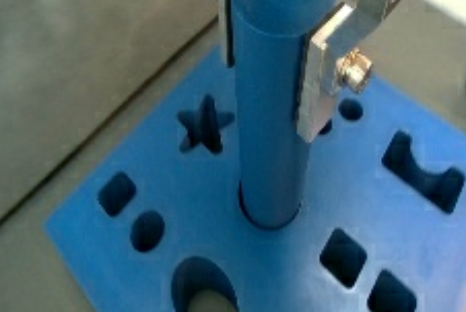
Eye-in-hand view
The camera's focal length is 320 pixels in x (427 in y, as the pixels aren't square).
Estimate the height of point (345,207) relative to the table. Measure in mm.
Roughly 48 mm.

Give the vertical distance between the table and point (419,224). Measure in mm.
Roughly 48 mm.

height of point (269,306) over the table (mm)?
Roughly 48 mm.

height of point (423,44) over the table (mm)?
Roughly 0 mm.

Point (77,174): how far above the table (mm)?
Roughly 0 mm.

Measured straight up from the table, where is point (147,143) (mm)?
Roughly 49 mm.

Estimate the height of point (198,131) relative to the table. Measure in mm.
Roughly 34 mm.

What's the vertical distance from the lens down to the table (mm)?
Roughly 235 mm.

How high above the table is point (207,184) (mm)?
Roughly 49 mm.

